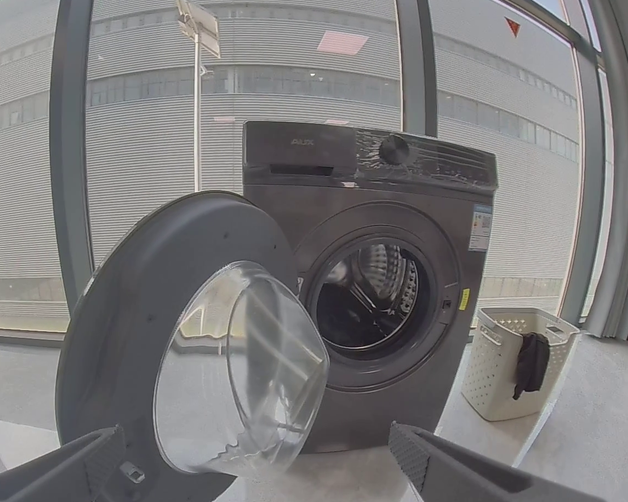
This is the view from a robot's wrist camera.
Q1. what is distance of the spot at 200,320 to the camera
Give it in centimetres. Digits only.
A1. 27.1

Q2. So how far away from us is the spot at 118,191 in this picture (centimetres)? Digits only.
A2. 104.3

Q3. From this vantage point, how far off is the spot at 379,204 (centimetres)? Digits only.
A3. 60.1

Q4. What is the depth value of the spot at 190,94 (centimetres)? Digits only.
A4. 104.5

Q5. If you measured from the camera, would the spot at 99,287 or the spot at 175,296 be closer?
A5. spot at 99,287

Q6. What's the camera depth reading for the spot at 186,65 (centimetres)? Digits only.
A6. 101.9

